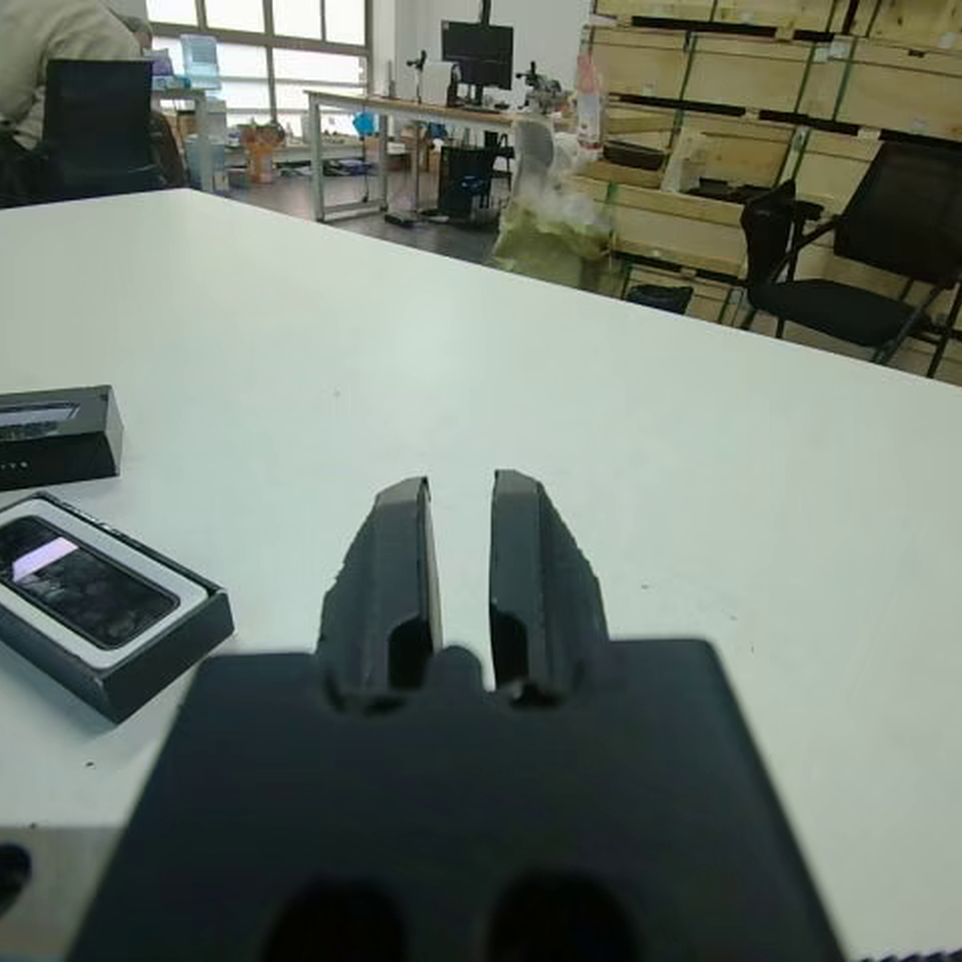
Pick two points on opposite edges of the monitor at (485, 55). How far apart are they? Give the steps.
Actual size ≈ 39.7 cm
Endpoints: (441, 52), (511, 57)
Size in the image = sqrt((511 - 441)^2 + (57 - 52)^2) = 70 px
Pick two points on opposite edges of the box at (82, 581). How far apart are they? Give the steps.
Actual size ≈ 5.4 cm
Endpoints: (27, 658), (119, 531)
Size in the image = sqrt((119 - 27)^2 + (658 - 531)^2) = 157 px
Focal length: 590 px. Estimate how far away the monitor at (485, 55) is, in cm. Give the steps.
Depth = focal length * actual size / size in the image = 590 * 39.7 / 70 = 334.6 cm
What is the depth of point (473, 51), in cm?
330.4
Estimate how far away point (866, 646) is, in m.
0.247
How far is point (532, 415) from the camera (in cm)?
39.8
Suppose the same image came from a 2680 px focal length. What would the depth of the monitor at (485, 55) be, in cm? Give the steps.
Depth = focal length * actual size / size in the image = 2680 * 39.7 / 70 = 1519.9 cm
